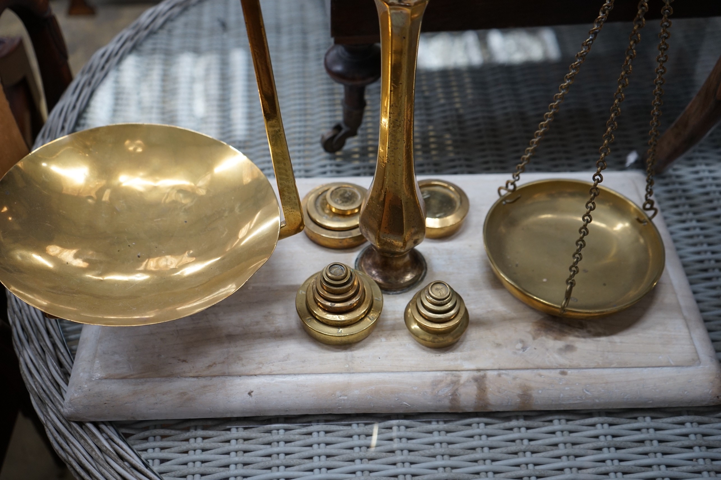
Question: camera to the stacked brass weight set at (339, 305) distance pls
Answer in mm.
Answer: 917

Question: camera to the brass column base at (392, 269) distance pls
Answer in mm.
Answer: 982

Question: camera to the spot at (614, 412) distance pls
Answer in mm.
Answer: 950

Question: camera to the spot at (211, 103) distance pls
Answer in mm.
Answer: 1326

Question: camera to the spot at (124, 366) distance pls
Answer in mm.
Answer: 936

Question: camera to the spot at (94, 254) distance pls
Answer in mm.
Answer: 946

